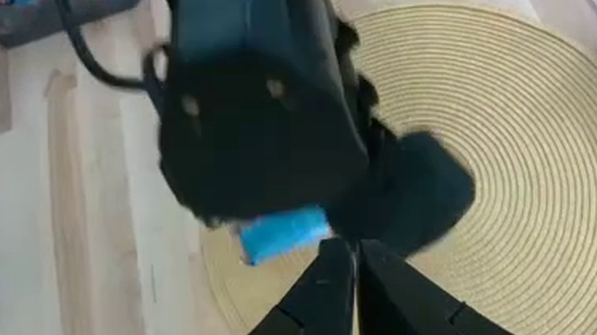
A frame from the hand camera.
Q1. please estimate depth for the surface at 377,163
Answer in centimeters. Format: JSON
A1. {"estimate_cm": 24.9}

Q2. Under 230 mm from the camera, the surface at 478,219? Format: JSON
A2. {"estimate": false}

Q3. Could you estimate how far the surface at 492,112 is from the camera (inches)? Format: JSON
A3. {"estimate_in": 17.0}

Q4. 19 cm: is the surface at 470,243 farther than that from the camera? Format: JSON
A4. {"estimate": true}

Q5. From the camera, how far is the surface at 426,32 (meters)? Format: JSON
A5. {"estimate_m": 0.475}

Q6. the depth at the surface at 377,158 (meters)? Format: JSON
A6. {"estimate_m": 0.251}

